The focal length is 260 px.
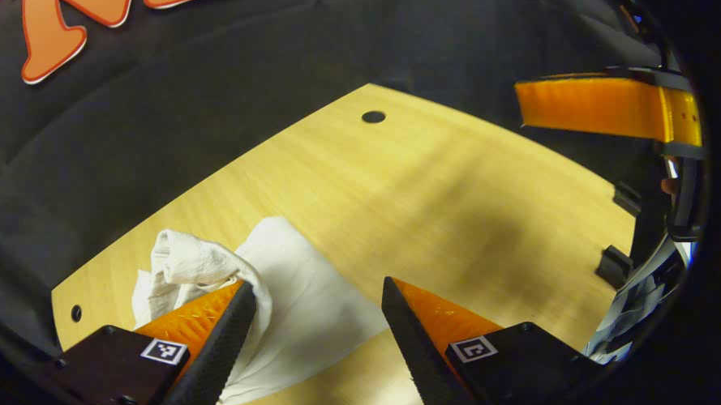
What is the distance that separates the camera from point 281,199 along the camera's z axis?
406mm

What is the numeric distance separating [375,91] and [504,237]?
45.5 centimetres

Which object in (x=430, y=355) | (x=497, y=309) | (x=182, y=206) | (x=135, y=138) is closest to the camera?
(x=430, y=355)

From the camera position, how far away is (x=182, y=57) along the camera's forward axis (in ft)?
0.82

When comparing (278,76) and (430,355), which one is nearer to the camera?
(430,355)

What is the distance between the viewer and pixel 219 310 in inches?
4.13

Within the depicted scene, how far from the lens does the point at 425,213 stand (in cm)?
35.4

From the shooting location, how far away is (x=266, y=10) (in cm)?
24.7

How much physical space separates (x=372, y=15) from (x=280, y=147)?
1.114 feet

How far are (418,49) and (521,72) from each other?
1.239 ft

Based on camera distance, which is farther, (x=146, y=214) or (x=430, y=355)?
(x=146, y=214)

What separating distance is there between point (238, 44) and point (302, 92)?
0.15 meters

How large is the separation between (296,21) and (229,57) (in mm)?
118

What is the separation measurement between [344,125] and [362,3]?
28.6 centimetres

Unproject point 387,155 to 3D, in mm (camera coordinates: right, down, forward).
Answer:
(48, -91, 443)

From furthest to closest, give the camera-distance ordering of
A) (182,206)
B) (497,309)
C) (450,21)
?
(182,206), (450,21), (497,309)

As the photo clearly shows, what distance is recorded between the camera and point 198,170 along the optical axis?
43.8 cm

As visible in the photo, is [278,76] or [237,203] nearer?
[278,76]

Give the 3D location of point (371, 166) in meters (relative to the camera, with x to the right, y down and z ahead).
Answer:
(0.020, -0.068, 0.432)

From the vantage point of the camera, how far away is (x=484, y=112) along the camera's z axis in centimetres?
63.2

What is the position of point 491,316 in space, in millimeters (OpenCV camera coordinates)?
(153, 147, 242)

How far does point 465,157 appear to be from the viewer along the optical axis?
0.42m

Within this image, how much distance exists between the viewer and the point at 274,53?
0.31 metres
